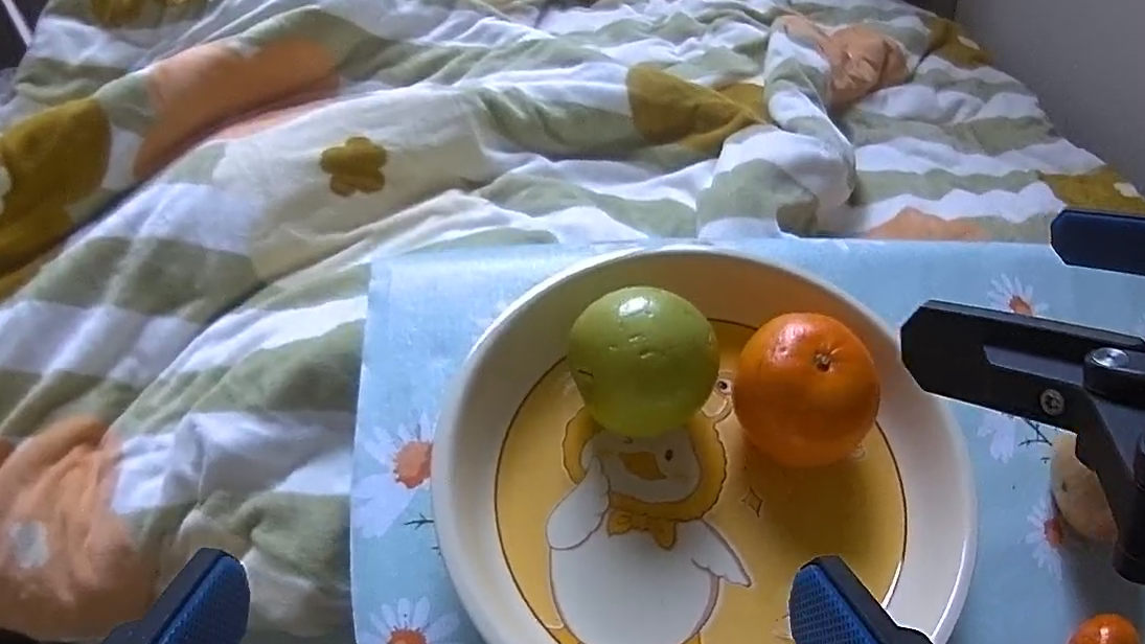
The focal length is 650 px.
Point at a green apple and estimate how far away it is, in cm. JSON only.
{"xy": [640, 352], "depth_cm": 21.1}
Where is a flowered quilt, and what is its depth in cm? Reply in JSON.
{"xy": [83, 358], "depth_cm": 49.1}
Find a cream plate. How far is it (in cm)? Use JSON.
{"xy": [628, 574], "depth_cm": 21.4}
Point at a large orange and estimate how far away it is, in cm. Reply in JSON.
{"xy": [808, 386], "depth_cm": 20.7}
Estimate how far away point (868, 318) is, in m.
0.24
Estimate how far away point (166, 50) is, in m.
0.66
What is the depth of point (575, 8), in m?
0.90
